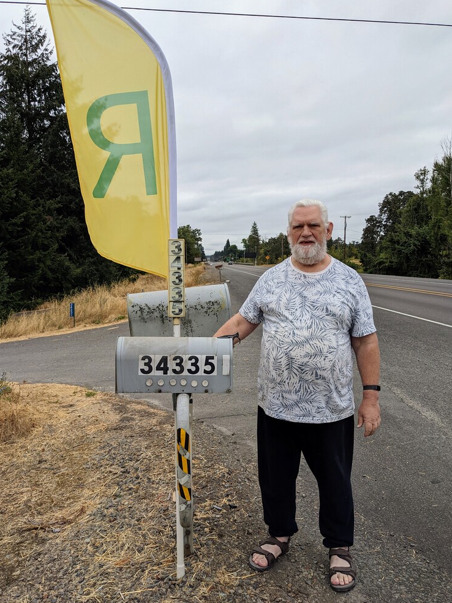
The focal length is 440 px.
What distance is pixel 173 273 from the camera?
7.42ft

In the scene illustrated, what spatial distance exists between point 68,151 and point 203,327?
24.2 m

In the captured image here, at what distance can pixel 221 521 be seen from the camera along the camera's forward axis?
2.66 meters

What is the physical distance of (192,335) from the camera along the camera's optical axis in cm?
246

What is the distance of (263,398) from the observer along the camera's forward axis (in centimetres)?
231

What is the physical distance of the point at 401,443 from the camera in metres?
3.89

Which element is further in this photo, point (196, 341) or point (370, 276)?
point (370, 276)

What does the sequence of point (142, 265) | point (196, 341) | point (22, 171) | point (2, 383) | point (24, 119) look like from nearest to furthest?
point (196, 341) < point (142, 265) < point (2, 383) < point (22, 171) < point (24, 119)

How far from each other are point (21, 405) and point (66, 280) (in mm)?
18540

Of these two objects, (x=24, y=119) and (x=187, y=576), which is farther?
(x=24, y=119)

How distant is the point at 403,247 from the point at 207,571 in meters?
46.6

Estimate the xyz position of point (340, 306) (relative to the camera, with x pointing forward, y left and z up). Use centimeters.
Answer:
(216, -57, -2)

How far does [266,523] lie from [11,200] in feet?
60.4

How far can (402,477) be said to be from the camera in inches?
130

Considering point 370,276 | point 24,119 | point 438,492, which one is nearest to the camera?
point 438,492

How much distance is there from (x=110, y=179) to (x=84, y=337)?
28.9 feet

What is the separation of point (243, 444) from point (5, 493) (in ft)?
6.12

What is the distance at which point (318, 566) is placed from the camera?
7.57ft

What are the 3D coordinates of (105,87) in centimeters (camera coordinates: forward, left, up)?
(241, 68, 119)

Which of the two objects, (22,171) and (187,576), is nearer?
(187,576)

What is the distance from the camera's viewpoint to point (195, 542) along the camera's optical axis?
2.46 m

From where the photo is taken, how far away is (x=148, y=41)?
2409 mm

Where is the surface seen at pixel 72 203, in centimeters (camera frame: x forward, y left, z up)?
(2319, 819, 525)
